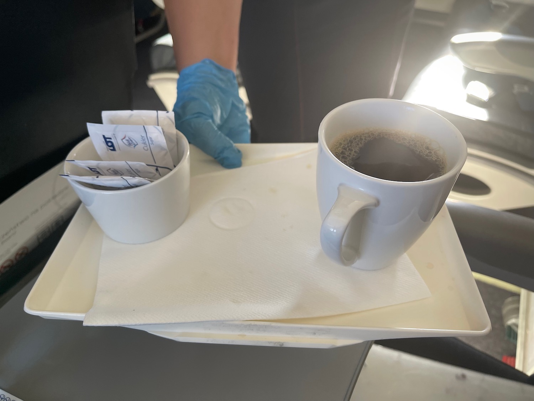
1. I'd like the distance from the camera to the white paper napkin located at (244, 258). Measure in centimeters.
25.3 cm.
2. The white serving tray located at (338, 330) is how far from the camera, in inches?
8.7 in.
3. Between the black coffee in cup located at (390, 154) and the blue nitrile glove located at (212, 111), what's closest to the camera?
The black coffee in cup.
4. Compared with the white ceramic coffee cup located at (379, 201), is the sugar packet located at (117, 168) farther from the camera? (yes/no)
Yes.
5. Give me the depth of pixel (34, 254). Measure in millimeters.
279 mm.
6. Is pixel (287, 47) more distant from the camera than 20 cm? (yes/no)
Yes.
